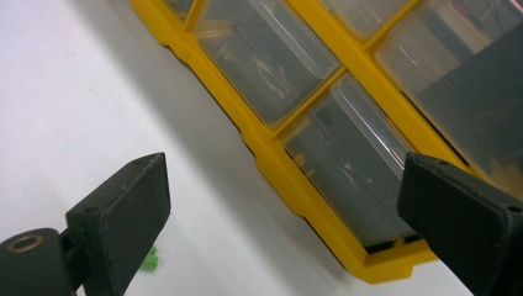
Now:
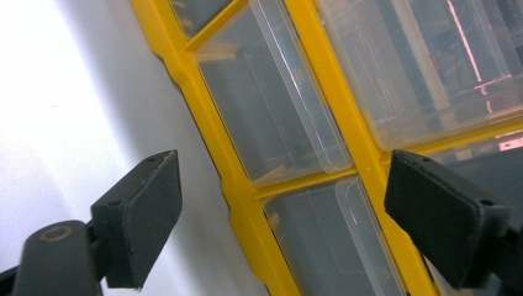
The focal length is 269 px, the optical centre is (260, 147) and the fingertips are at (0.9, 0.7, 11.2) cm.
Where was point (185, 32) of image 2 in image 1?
[181, 19]
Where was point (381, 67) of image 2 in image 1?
out of view
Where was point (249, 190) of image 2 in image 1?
[267, 133]
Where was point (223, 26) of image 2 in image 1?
[207, 2]
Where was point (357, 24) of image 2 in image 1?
out of view
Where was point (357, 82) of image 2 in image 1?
out of view
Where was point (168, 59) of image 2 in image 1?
[173, 44]
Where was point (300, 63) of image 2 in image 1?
out of view
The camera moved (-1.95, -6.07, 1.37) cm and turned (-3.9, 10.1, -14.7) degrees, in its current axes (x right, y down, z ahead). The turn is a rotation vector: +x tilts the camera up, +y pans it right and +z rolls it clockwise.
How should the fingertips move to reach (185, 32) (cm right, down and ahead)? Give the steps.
Same point in image 1: (181, 19)
Lens distortion: small
Without the rotation = (181, 19) rotated by (3.9, -10.1, 14.7) degrees = (165, -37)
Disparity in y = -37 − 32 = -69 px
Pixels from centre = -37 − 147 = -184 px
Depth = (focal length × move down − pixels from centre × move ahead) ÷ disparity = (269 × (-6.07) − (-184) × 1.37) ÷ (-69) = (-1632.83 − (-252.08)) ÷ (-69) = -1380.75 ÷ (-69) = 20.0 cm
Right of the camera = (x − centre x) × depth ÷ focal length = (185 − 260) × 20.0 ÷ 269 = -5.6 cm
Down from the camera = (y − centre y) × depth ÷ focal length = (32 − 147) × 20.0 ÷ 269 = -8.6 cm
From the fingertips = (right, down, depth) − fingertips = (-5.6, -8.6, 20.0) − (0.9, 0.7, 11.2) = (-6.5, -9.3, 8.8) cm
Is that point where the fingertips would close? no
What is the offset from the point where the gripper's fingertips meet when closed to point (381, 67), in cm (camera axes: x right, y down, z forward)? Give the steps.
Same point in image 1: out of view, so can't triangulate
Depth by eye ≈ 13.5 cm
Right of the camera = (x − centre x) × depth ÷ focal length = (381 − 260) × 13.5 ÷ 269 = 6.1 cm
Down from the camera = (y − centre y) × depth ÷ focal length = (67 − 147) × 13.5 ÷ 269 = -4.0 cm
From the fingertips = (right, down, depth) − fingertips = (6.1, -4.0, 13.5) − (0.9, 0.7, 11.2) = (5.2, -4.7, 2.3) cm
Is that point where the fingertips would close? no
